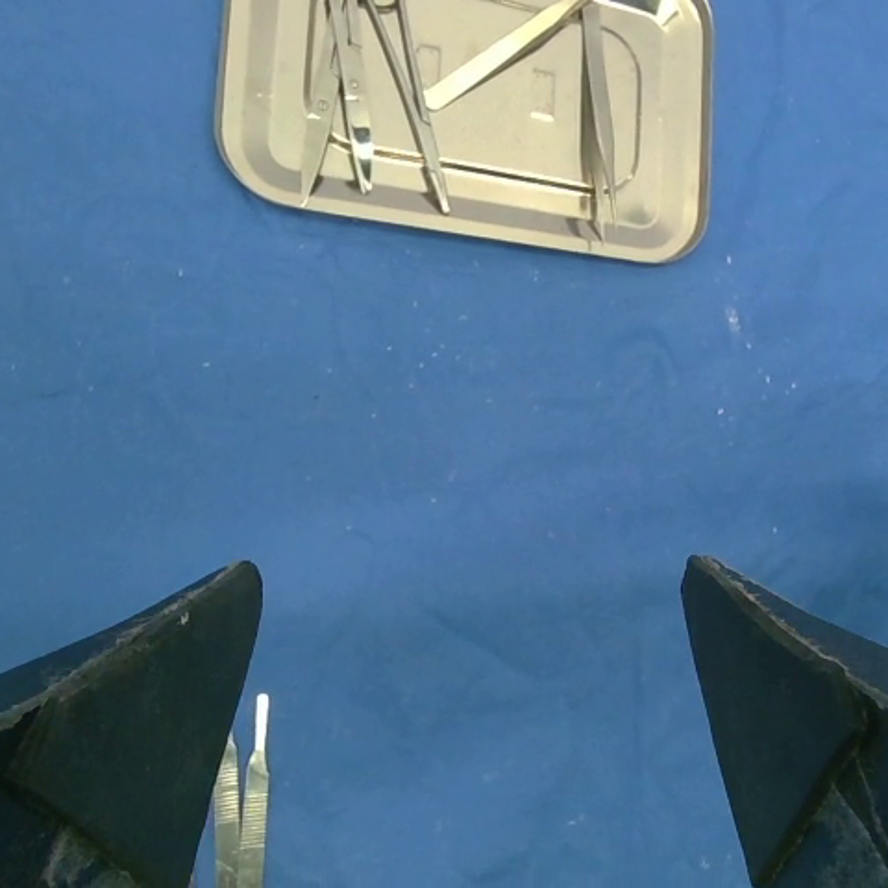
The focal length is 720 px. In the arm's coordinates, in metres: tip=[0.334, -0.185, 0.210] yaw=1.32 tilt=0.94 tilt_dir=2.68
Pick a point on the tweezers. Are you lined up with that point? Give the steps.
Tweezers: pixel (239, 818)
Going straight down, the gripper lands at: (374, 530)
Gap right in the image ~ -0.055 m
Gap up in the image ~ -0.123 m
Image right, in the arm's axes = (cos(yaw), sin(yaw)) = (cos(1.32), sin(1.32)) = (0.248, 0.969)
Image up, in the arm's axes = (-sin(yaw), cos(yaw)) = (-0.969, 0.248)
Move = gap right * image right + gap up * image up = -0.055 * (0.248, 0.969) + (-0.123) * (-0.969, 0.248) = (0.106, -0.084) m
New position = tip + move = (0.334, -0.185) + (0.106, -0.084) = (0.440, -0.269) m
Length of the move = sqrt(0.106**2 + (-0.084)**2) = 0.135 m
Lined up (within 0.02 m)? 0.135 >= 0.02, so no
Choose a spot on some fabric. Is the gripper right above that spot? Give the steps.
Fabric: pixel (470, 452)
Going straight down, the gripper lands at: (374, 530)
Gap right in the image ~ 0.045 m
Gap up in the image ~ 0.036 m
Image right, in the arm's axes = (cos(yaw), sin(yaw)) = (cos(1.32), sin(1.32)) = (0.248, 0.969)
Image up, in the arm's axes = (-sin(yaw), cos(yaw)) = (-0.969, 0.248)
Move = gap right * image right + gap up * image up = 0.045 * (0.248, 0.969) + 0.036 * (-0.969, 0.248) = (-0.024, 0.053) m
New position = tip + move = (0.334, -0.185) + (-0.024, 0.053) = (0.310, -0.132) m
Length of the move = sqrt((-0.024)**2 + 0.053**2) = 0.058 m
Lined up (within 0.02 m)? 0.058 >= 0.02, so no
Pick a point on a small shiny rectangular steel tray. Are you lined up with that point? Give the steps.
Small shiny rectangular steel tray: pixel (511, 137)
Going straight down, the gripper lands at: (374, 530)
Gap right in the image ~ 0.066 m
Gap up in the image ~ 0.195 m
Image right, in the arm's axes = (cos(yaw), sin(yaw)) = (cos(1.32), sin(1.32)) = (0.248, 0.969)
Image up, in the arm's axes = (-sin(yaw), cos(yaw)) = (-0.969, 0.248)
Move = gap right * image right + gap up * image up = 0.066 * (0.248, 0.969) + 0.195 * (-0.969, 0.248) = (-0.173, 0.112) m
New position = tip + move = (0.334, -0.185) + (-0.173, 0.112) = (0.161, -0.073) m
Length of the move = sqrt((-0.173)**2 + 0.112**2) = 0.206 m
Lined up (within 0.02 m)? 0.206 >= 0.02, so no
